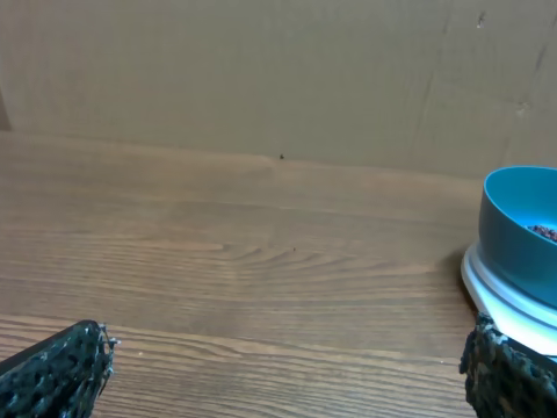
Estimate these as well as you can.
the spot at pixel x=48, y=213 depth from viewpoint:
44.1 centimeters.
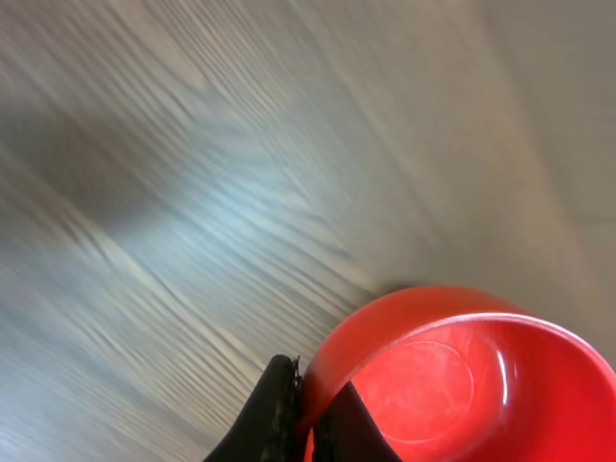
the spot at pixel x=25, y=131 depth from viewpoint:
25.2 centimeters.
